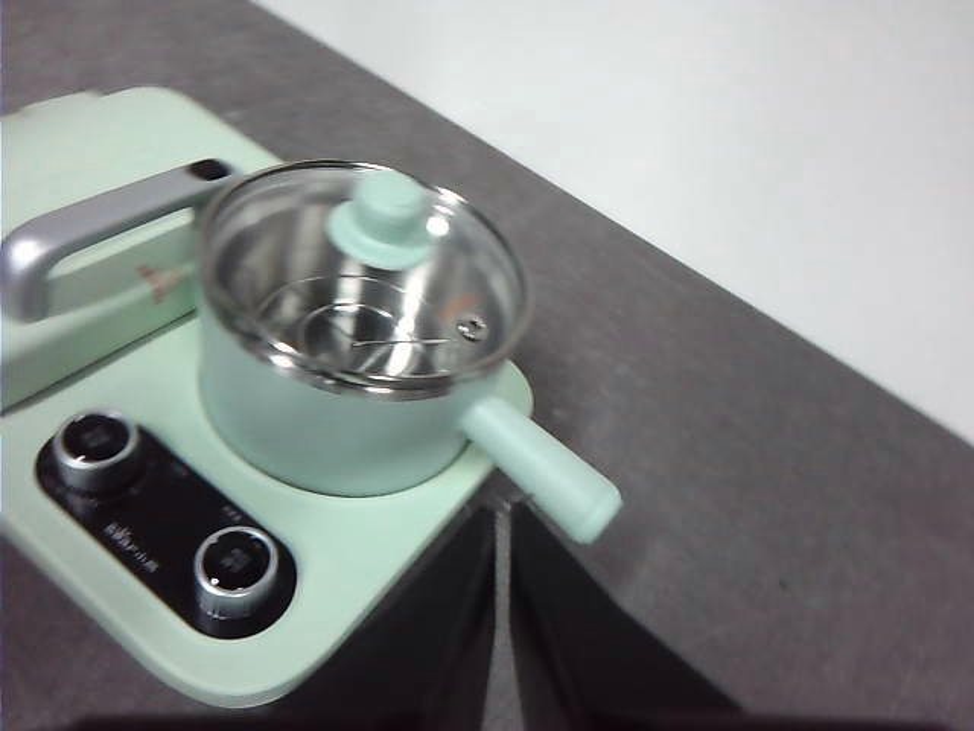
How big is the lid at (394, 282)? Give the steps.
Actual span ≈ 15.2 cm
Edges: (201, 256), (527, 301)
Span in the image = √((527 − 201)² + (301 − 256)²) = 329 px
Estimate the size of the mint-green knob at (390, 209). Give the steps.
Actual span ≈ 4.4 cm
Edges: (365, 263), (407, 177)
Span in the image = √((407 − 365)² + (263 − 177)²) = 96 px
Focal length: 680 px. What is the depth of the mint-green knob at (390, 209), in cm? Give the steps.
Depth = focal length × actual span / span in the image = 680 × 4.4 / 96 = 31.2 cm
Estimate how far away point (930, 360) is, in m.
0.637
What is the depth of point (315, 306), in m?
0.373
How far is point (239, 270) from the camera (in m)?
0.340
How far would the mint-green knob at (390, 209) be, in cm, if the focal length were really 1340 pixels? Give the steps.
Depth = focal length × actual span / span in the image = 1340 × 4.4 / 96 = 61.4 cm
